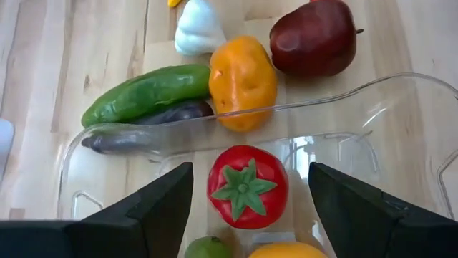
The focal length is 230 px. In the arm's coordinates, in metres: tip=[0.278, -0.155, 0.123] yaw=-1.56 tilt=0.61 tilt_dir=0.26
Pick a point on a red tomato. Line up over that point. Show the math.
Red tomato: pixel (246, 187)
Where the gripper would land: (260, 177)
Error right in the picture ≈ -0.011 m
Error up in the picture ≈ -0.007 m
Picture right, in the arm's axes = (cos(yaw), sin(yaw)) = (cos(-1.56), sin(-1.56)) = (0.011, -1.000)
Picture up, in the arm's axes = (-sin(yaw), cos(yaw)) = (1.000, 0.011)
Move = error right * picture right + error up * picture up = -0.011 * (0.011, -1.000) + (-0.007) * (1.000, 0.011) = (-0.007, 0.011) m
New position = tip + move = (0.278, -0.155) + (-0.007, 0.011) = (0.271, -0.144) m
Distance to move = sqrt((-0.007)^2 + 0.011^2) = 0.013 m
Lined up already (within 0.02 m)? 0.013 < 0.02, so yes
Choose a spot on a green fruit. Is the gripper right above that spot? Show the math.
Green fruit: pixel (208, 246)
Where the gripper would land: (260, 177)
Error right in the picture ≈ -0.048 m
Error up in the picture ≈ -0.056 m
Picture right, in the arm's axes = (cos(yaw), sin(yaw)) = (cos(-1.56), sin(-1.56)) = (0.011, -1.000)
Picture up, in the arm's axes = (-sin(yaw), cos(yaw)) = (1.000, 0.011)
Move = error right * picture right + error up * picture up = -0.048 * (0.011, -1.000) + (-0.056) * (1.000, 0.011) = (-0.057, 0.047) m
New position = tip + move = (0.278, -0.155) + (-0.057, 0.047) = (0.221, -0.108) m
Distance to move = sqrt((-0.057)^2 + 0.047^2) = 0.074 m
Lined up (within 0.02 m)? 0.074 >= 0.02, so no
